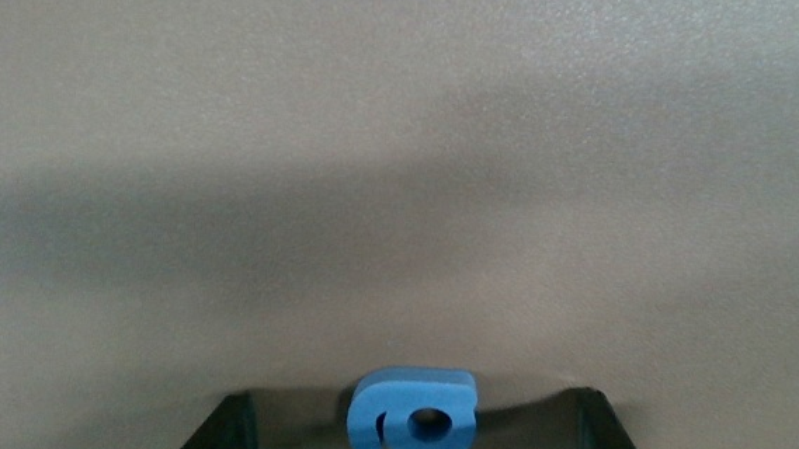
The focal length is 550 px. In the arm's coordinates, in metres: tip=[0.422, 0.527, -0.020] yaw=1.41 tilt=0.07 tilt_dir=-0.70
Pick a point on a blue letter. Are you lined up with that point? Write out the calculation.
Blue letter: pixel (413, 418)
Where the gripper would land: (416, 400)
Offset right in the image ≈ 0.001 m
Offset up in the image ≈ 0.006 m (as if seen from straight overhead; perspective puts the point's pixel below the landing spot)
Image right, in the arm's axes = (cos(yaw), sin(yaw)) = (cos(1.41), sin(1.41)) = (0.160, 0.987)
Image up, in the arm's axes = (-sin(yaw), cos(yaw)) = (-0.987, 0.160)
Move = offset right · image right + offset up · image up = 0.001 · (0.160, 0.987) + 0.006 · (-0.987, 0.160) = (-0.006, 0.002) m
Goal = tip + move = (0.422, 0.527) + (-0.006, 0.002) = (0.416, 0.529) m
Length of the move = √((-0.006)² + 0.002²) = 0.006 m
Lined up (within 0.02 m)? 0.006 < 0.02, so yes
